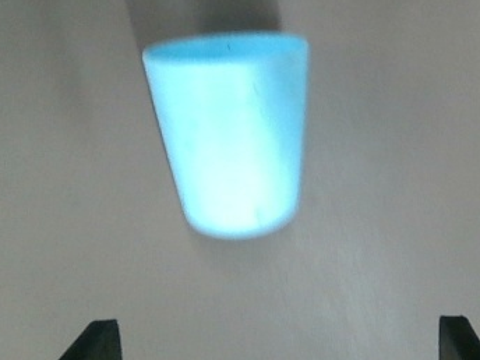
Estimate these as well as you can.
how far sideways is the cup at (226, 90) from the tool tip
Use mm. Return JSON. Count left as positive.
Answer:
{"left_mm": 25}
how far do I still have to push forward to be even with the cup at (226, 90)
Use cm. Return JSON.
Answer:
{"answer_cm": 6.5}
